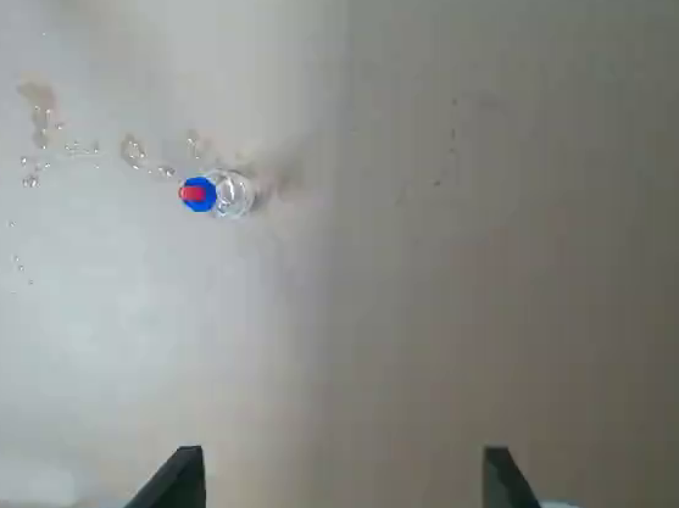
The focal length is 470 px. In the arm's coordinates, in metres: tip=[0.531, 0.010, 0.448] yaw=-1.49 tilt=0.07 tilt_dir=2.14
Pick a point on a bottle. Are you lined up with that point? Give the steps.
Bottle: pixel (221, 193)
Going straight down, the gripper lands at: (390, 277)
Offset right in the picture ≈ -0.184 m
Offset up in the picture ≈ 0.104 m
Picture right, in the arm's axes = (cos(yaw), sin(yaw)) = (cos(-1.49), sin(-1.49)) = (0.081, -0.997)
Picture up, in the arm's axes = (-sin(yaw), cos(yaw)) = (0.997, 0.081)
Move = offset right × picture right + offset up × picture up = -0.184 × (0.081, -0.997) + 0.104 × (0.997, 0.081) = (0.089, 0.192) m
New position = tip + move = (0.531, 0.010) + (0.089, 0.192) = (0.620, 0.202) m
Length of the move = √(0.089² + 0.192²) = 0.212 m
Lined up (within 0.02 m)? 0.212 ≥ 0.02, so no
